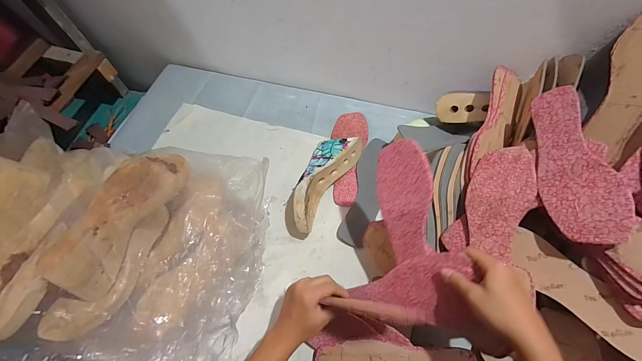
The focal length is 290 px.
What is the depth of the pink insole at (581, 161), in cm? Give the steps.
Endpoints: (572, 87), (585, 243)
Real span ≈ 21.9 cm
Apparent span = √((585 − 572)² + (243 − 87)²) = 157 px
Depth = focal length × real span / apparent span = 290 × 21.9 / 157 = 40.5 cm
